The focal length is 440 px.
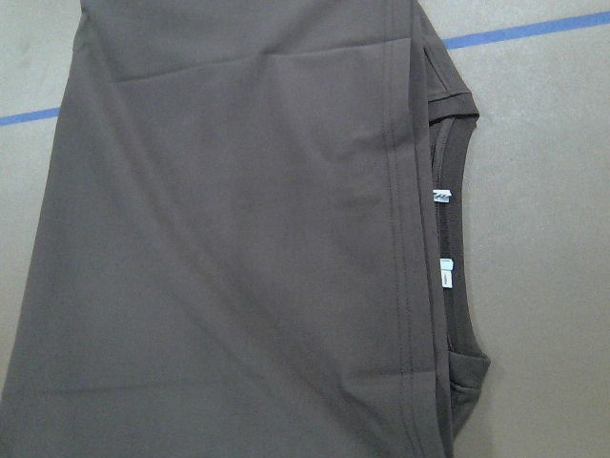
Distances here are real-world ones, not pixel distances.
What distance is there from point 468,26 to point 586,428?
0.938ft

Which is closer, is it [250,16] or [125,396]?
[125,396]

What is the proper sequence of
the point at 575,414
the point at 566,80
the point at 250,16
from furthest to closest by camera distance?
1. the point at 250,16
2. the point at 566,80
3. the point at 575,414

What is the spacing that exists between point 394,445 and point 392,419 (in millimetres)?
15

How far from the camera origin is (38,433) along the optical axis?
32.8 cm

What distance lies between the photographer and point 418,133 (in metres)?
0.323

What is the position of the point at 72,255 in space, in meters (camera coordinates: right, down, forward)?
(-0.193, 0.023, 0.365)

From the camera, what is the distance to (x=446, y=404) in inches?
10.44

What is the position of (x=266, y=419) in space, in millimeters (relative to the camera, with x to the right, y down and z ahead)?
(-26, 126, 290)

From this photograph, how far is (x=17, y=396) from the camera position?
34.0 cm

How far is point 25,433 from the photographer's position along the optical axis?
0.331 meters

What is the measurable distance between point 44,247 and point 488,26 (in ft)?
1.317

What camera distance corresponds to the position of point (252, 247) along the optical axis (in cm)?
32.8

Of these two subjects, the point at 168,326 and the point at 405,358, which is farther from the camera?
the point at 168,326

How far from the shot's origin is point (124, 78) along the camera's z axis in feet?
1.357

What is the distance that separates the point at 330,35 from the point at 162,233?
214 millimetres

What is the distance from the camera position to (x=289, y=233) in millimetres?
325

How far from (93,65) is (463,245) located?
380 millimetres

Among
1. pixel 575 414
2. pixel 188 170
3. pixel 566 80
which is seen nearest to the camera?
pixel 575 414

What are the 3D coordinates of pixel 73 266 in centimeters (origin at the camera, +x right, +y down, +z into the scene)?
(-19.1, 3.2, 36.2)

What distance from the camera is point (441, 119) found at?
0.323 metres

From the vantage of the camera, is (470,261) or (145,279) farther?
(145,279)

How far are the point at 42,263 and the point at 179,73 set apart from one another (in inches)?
7.96
